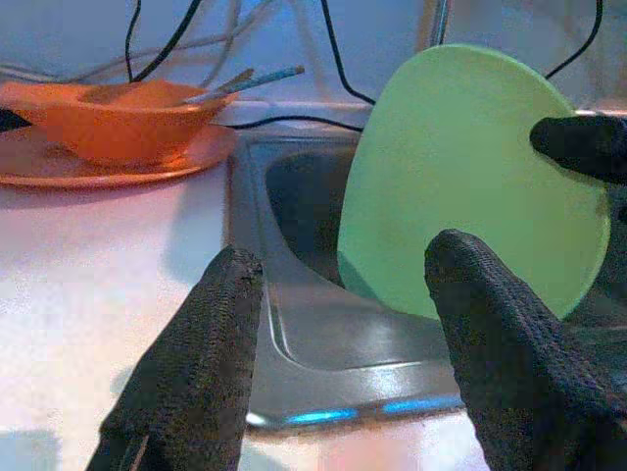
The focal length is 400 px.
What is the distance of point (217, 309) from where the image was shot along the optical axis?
75 mm

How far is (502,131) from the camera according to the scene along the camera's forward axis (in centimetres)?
25.3

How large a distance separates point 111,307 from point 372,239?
21.9 centimetres

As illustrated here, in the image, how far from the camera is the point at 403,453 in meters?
0.12

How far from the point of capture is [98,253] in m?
0.22

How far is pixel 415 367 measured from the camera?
0.485 ft

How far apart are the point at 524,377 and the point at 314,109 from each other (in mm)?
522

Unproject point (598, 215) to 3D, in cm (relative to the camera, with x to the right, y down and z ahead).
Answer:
(14.0, -1.1, 19.6)

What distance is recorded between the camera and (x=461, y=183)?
0.898ft

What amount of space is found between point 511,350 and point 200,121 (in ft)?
1.08

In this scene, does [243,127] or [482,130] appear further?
[243,127]

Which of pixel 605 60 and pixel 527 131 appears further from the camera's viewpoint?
pixel 605 60

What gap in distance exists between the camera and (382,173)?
343mm

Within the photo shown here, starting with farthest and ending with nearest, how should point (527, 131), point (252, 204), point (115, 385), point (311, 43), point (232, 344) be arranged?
point (311, 43), point (252, 204), point (527, 131), point (115, 385), point (232, 344)

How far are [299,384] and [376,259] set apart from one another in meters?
0.20

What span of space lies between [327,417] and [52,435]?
3.28 inches

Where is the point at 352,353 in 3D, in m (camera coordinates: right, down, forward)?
(0.014, 0.045, 0.154)

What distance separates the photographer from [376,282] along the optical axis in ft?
1.06

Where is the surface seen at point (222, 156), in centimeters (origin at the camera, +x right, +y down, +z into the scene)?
(-8.9, -7.6, 38.0)

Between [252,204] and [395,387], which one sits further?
[252,204]

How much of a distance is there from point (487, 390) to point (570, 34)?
67.6cm

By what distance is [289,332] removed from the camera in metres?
0.17

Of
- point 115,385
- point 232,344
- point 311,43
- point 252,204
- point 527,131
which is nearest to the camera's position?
point 232,344
